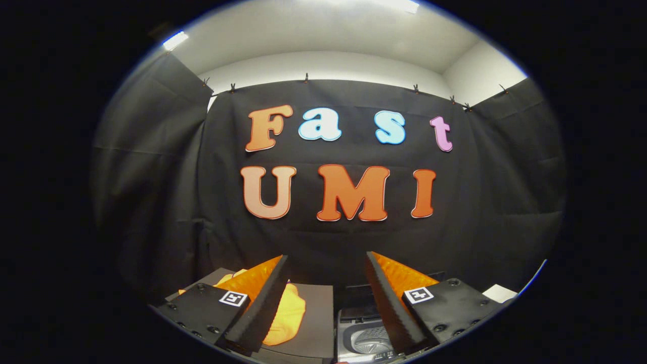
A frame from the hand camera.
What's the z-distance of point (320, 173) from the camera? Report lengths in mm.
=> roughly 844 mm
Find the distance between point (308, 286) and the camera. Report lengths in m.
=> roughly 0.417 m
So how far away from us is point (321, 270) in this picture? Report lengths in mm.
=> roughly 809 mm
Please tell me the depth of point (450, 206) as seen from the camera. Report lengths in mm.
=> roughly 816 mm
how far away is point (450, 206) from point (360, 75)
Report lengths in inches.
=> roughly 62.6 in
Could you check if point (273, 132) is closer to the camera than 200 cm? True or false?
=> true
